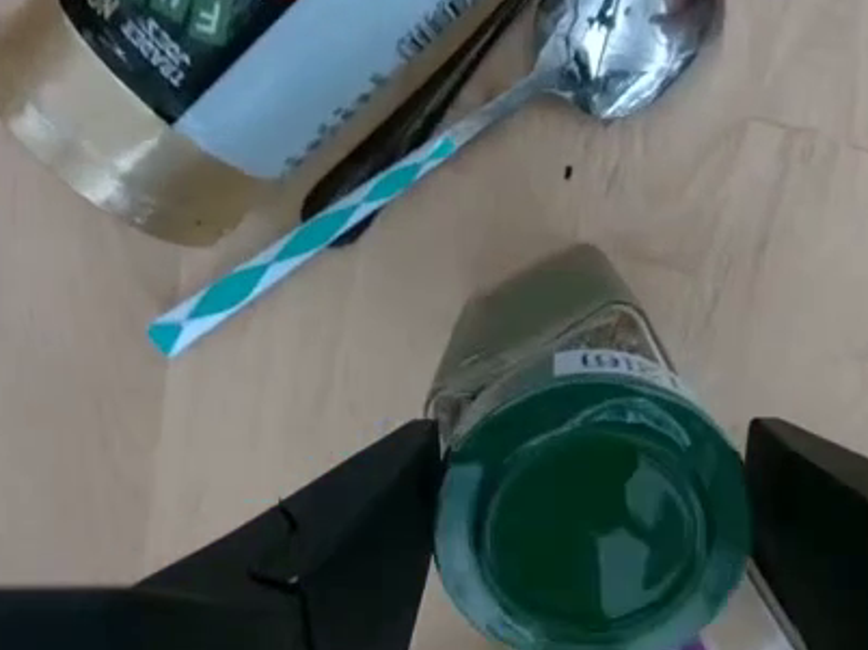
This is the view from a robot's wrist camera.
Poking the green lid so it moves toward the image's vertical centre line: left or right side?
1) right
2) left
1)
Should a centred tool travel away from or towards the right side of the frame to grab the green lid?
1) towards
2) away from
1)
